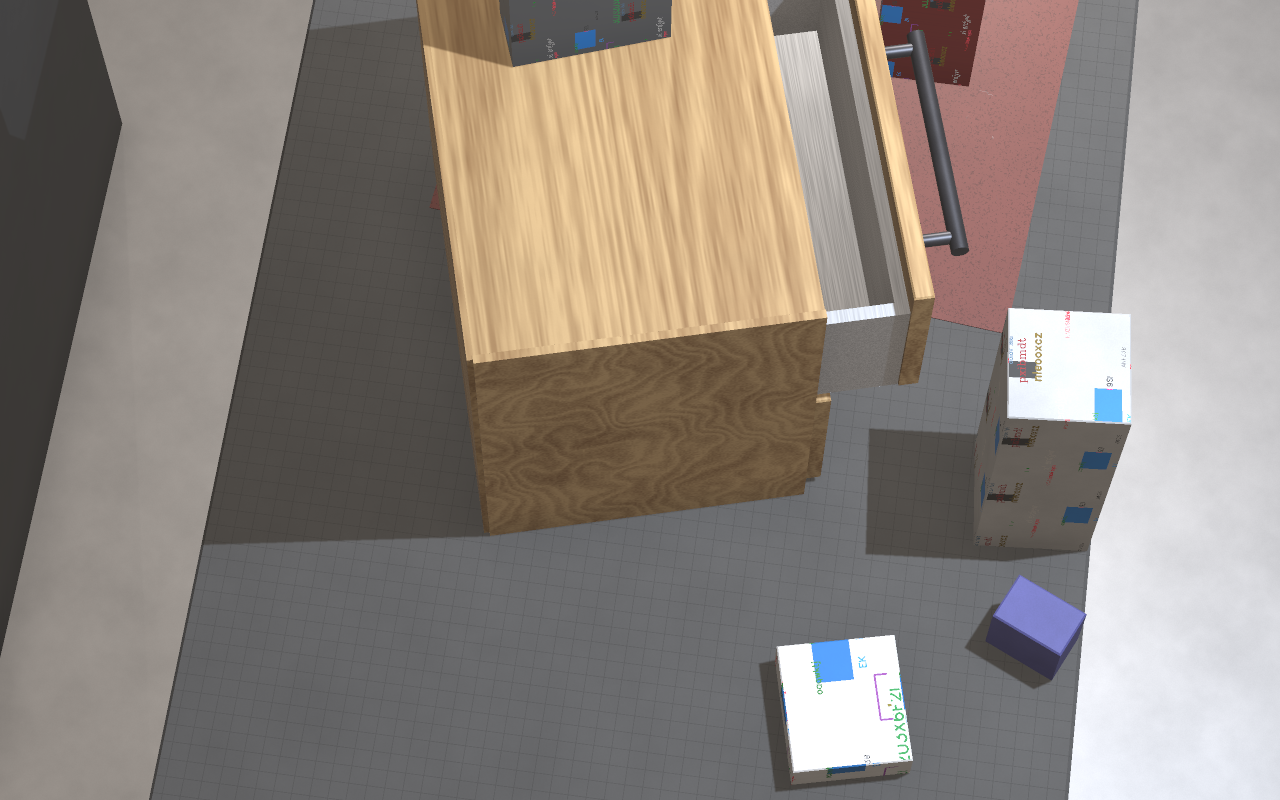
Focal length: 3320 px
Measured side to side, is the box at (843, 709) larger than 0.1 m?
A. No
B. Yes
A

